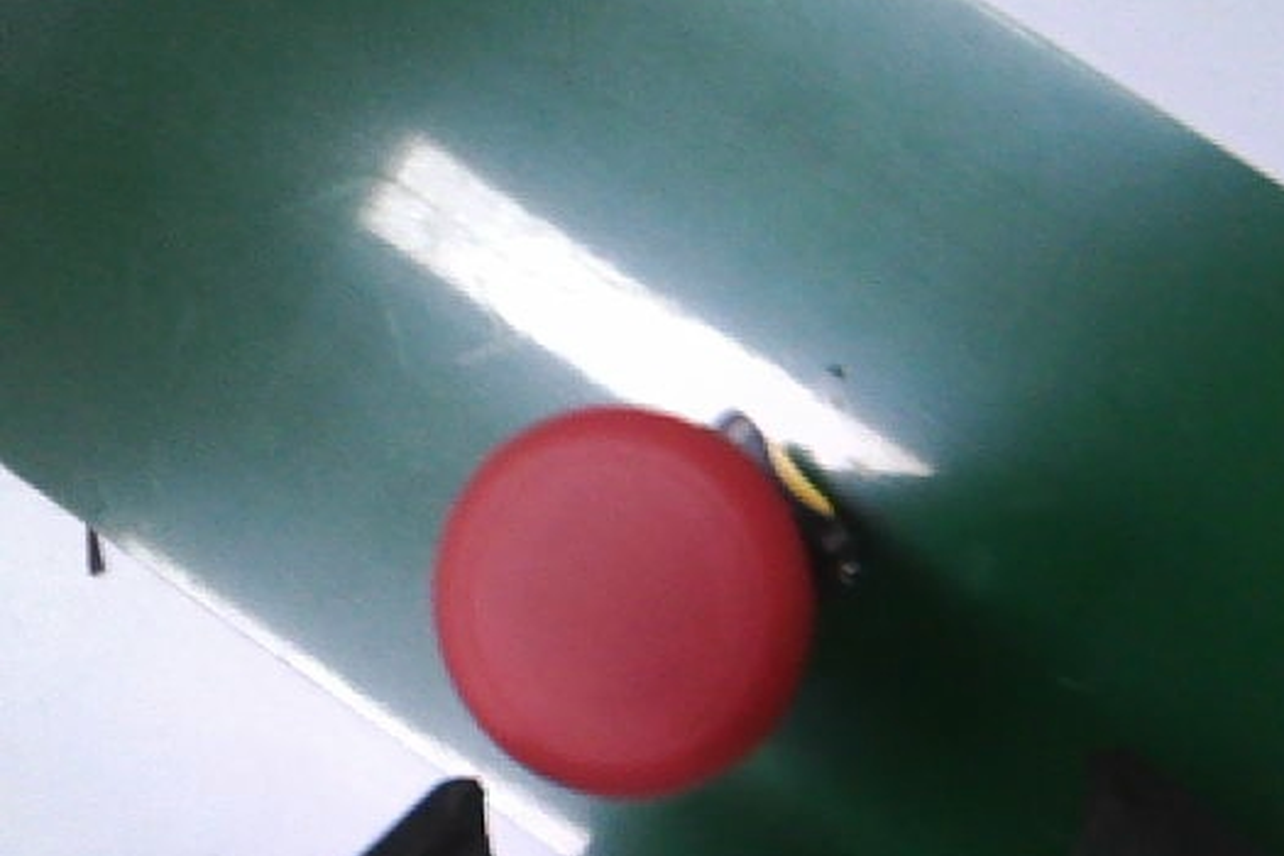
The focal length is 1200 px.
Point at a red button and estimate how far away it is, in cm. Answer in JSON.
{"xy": [627, 597], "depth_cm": 11.1}
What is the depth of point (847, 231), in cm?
18.7
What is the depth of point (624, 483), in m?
0.111
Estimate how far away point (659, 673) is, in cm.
11.1
